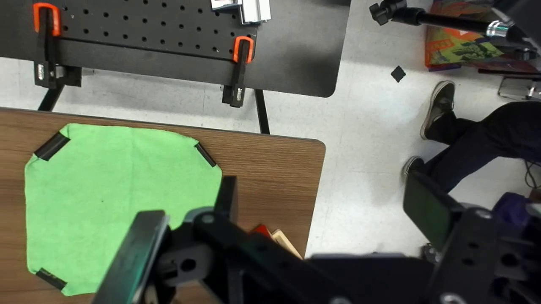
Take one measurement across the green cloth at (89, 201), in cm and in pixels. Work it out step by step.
Actual span ≈ 30.1 cm
Edges: (26, 247), (182, 135)
Apparent span = √((182 − 26)² + (247 − 135)²) = 192 px
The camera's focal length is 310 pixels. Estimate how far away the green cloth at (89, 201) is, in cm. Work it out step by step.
Depth = focal length × actual span ÷ apparent span = 310 × 30.1 ÷ 192 = 48.6 cm
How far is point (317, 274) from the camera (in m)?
0.077
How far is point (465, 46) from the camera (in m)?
1.050
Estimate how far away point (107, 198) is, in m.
0.505
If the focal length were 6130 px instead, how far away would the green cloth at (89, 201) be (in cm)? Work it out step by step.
Depth = focal length × actual span ÷ apparent span = 6130 × 30.1 ÷ 192 = 961.0 cm
